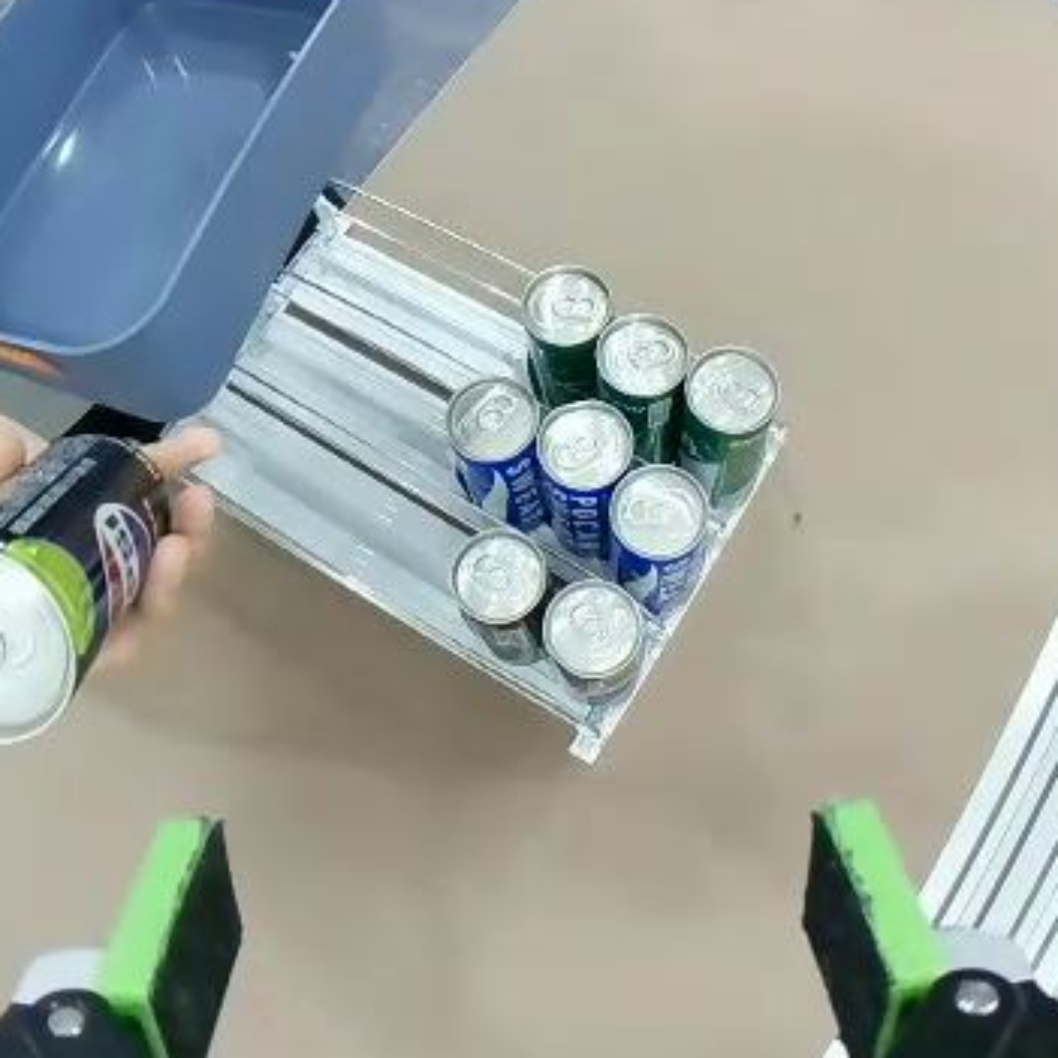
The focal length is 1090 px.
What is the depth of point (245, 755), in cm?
67.4
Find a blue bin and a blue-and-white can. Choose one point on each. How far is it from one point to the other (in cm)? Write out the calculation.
Blue bin: pixel (91, 212), depth ≈ 57.4 cm
Blue-and-white can: pixel (495, 411), depth ≈ 58.4 cm
Difference across the image ≈ 25.9 cm
Depth difference = 58.4 − 57.4 = 1.0 cm
Total distance = √(difference across the image² + depth difference²) = √(25.9² + 1.0²) = 25.9 cm
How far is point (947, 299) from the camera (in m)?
0.740
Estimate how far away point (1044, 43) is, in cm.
81.6
